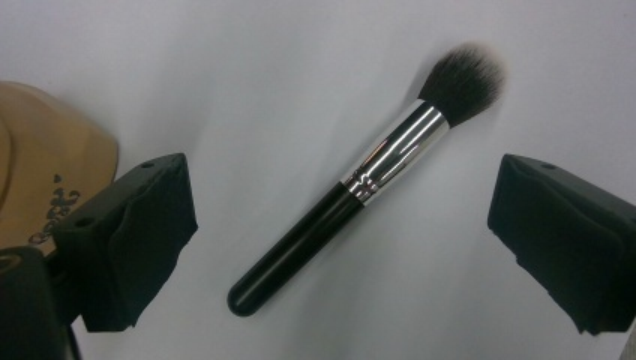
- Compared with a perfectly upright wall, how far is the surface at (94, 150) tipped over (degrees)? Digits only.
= 2
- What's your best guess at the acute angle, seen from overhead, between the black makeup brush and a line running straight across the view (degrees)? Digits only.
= 45
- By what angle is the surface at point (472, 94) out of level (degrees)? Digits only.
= 28
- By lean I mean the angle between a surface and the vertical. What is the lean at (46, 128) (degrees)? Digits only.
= 0
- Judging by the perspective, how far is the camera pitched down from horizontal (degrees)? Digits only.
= 87
